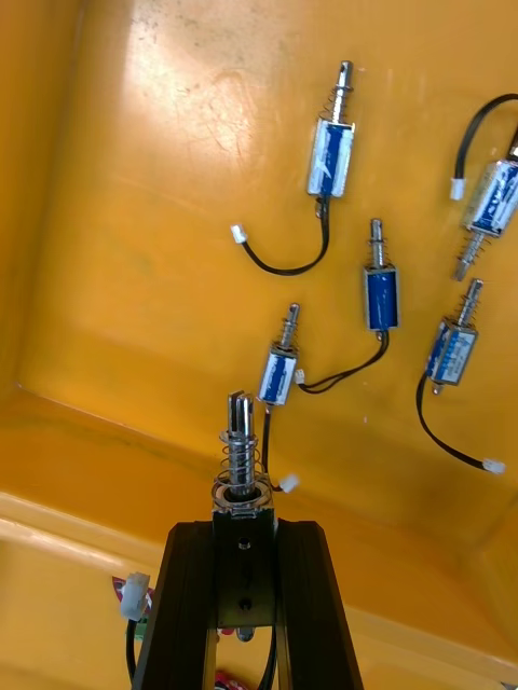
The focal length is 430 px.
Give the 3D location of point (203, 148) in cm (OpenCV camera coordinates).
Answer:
(-2.1, -8.4, 19.1)

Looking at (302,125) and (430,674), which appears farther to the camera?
(430,674)

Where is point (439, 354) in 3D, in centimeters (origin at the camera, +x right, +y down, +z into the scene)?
(9.3, 1.0, 20.5)

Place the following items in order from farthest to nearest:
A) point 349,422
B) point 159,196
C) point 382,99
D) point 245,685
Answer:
point 245,685
point 349,422
point 159,196
point 382,99

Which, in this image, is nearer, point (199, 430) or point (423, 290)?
point (423, 290)

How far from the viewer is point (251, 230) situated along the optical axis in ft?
0.67

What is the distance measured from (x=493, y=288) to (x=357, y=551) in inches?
6.23

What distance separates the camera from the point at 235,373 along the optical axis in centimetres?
23.3

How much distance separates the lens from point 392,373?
226mm

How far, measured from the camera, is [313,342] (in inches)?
8.76

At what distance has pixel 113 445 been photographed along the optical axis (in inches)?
9.40

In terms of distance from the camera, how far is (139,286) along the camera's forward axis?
0.714 feet

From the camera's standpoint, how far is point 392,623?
20.4 cm

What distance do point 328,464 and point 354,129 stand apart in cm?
17.9

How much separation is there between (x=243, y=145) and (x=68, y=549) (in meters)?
0.21

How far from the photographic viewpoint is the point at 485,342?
216 millimetres

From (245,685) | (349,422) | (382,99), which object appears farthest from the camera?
(245,685)

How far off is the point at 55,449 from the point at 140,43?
0.647 ft

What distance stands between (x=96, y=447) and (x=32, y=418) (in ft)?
0.13

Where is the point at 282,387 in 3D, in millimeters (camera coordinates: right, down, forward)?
(17, 27, 219)

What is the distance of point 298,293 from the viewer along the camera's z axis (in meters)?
0.21

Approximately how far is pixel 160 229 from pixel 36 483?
13.5 centimetres

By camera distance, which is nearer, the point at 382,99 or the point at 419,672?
the point at 382,99
